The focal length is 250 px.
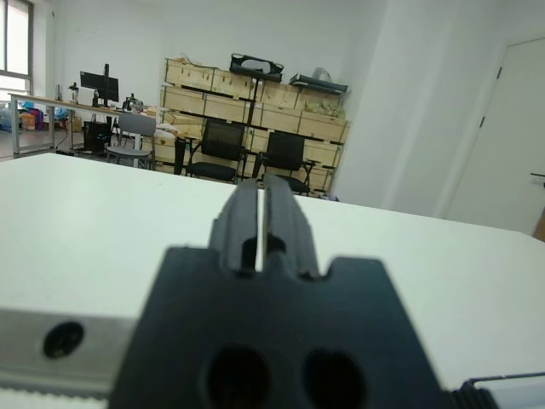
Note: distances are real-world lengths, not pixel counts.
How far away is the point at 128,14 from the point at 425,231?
418.2cm

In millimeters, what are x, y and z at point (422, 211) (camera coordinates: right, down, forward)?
(1941, 69, 2948)

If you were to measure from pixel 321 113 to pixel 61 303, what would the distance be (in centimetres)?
302.7

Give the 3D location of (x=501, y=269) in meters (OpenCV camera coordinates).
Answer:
(0.458, 0.120, 0.462)

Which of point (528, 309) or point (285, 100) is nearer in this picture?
point (528, 309)

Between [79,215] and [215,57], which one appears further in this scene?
[215,57]

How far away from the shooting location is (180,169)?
8.162 ft

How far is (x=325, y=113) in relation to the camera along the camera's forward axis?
9.451 ft

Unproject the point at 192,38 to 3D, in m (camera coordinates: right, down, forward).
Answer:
(-0.802, -2.074, 3.112)

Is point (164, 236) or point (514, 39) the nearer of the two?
point (164, 236)

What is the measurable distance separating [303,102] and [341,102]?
478mm

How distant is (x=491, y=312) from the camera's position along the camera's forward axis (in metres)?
0.31

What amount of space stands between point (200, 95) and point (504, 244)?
8.757ft

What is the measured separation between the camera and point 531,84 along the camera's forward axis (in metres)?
2.10

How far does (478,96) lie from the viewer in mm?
2602

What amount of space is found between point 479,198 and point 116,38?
4670 mm

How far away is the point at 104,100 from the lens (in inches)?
123.17

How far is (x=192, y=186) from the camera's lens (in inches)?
22.49

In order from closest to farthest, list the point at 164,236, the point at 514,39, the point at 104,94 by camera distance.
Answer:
the point at 164,236
the point at 514,39
the point at 104,94

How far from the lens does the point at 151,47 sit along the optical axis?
3287 mm

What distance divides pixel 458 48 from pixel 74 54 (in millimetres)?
4639

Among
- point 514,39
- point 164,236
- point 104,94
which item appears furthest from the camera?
point 104,94

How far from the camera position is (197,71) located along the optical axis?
8.399ft
